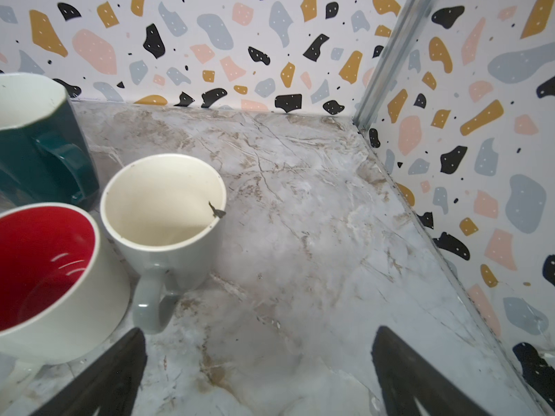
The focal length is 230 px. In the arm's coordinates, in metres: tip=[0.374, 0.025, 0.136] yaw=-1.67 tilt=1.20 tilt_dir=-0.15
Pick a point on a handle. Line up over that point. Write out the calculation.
Handle: at (65, 150)
Spot straight below the gripper: (238, 383)
Offset right in the picture ≈ -0.143 m
Offset up in the picture ≈ 0.122 m
Picture right, in the arm's axes = (cos(yaw), sin(yaw)) = (cos(-1.67), sin(-1.67)) = (-0.099, -0.995)
Picture up, in the arm's axes = (-sin(yaw), cos(yaw)) = (0.995, -0.099)
Move = offset right × picture right + offset up × picture up = -0.143 × (-0.099, -0.995) + 0.122 × (0.995, -0.099) = (0.136, 0.130) m
Target = tip + move = (0.374, 0.025) + (0.136, 0.130) = (0.510, 0.155) m
Distance to move = √(0.136² + 0.130²) = 0.188 m
Lined up before the move (within 0.02 m)? 0.188 ≥ 0.02, so no
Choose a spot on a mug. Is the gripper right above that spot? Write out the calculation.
Mug: at (164, 197)
Spot straight below the gripper: (238, 383)
Offset right in the picture ≈ -0.075 m
Offset up in the picture ≈ 0.118 m
Picture right, in the arm's axes = (cos(yaw), sin(yaw)) = (cos(-1.67), sin(-1.67)) = (-0.099, -0.995)
Picture up, in the arm's axes = (-sin(yaw), cos(yaw)) = (0.995, -0.099)
Move = offset right × picture right + offset up × picture up = -0.075 × (-0.099, -0.995) + 0.118 × (0.995, -0.099) = (0.125, 0.063) m
Target = tip + move = (0.374, 0.025) + (0.125, 0.063) = (0.499, 0.088) m
Distance to move = √(0.125² + 0.063²) = 0.140 m
Lined up (within 0.02 m)? 0.140 ≥ 0.02, so no
